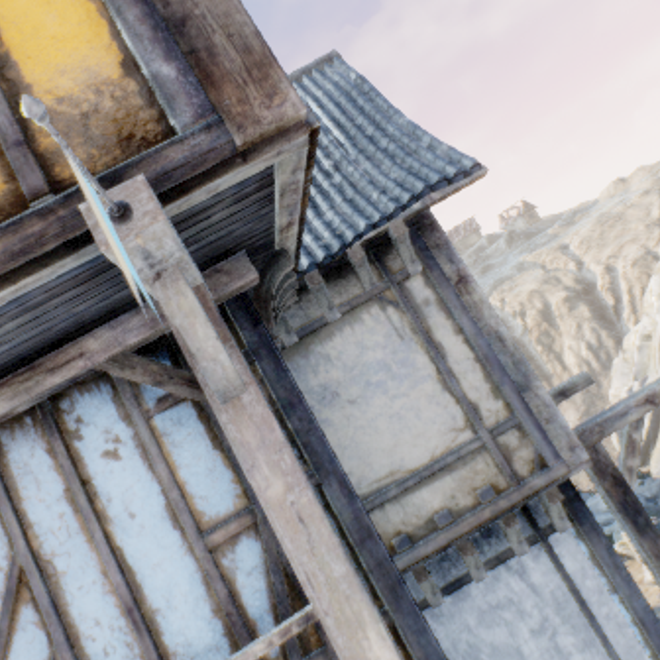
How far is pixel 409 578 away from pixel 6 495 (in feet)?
14.8

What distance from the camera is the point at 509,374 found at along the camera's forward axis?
6.80 meters

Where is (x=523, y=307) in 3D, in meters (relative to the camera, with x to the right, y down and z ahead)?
(17.88, -2.62, 61.33)

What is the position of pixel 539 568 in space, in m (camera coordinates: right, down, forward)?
(2.13, 2.40, 7.23)

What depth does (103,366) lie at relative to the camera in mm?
3895

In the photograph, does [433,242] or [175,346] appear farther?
[433,242]

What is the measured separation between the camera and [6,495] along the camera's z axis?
13.3ft

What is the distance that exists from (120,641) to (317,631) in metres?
1.20

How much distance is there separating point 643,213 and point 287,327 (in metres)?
65.3

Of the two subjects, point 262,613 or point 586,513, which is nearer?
point 262,613

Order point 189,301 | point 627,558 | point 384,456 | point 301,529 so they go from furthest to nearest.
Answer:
1. point 627,558
2. point 384,456
3. point 301,529
4. point 189,301

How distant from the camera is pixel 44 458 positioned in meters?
4.12

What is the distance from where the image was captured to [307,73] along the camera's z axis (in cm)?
899

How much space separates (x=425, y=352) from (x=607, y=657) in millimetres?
3521

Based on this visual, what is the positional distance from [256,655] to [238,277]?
216 cm

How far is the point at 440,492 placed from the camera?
668 cm

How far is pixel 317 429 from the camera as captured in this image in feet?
14.0

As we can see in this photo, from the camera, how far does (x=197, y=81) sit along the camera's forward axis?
8.17 ft

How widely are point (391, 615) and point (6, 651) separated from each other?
2345mm

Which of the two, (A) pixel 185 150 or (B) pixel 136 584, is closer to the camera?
(A) pixel 185 150

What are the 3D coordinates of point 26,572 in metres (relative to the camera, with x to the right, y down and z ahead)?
(-1.90, 1.47, 4.01)

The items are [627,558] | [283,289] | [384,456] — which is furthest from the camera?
[627,558]

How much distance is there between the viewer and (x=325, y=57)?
9023mm
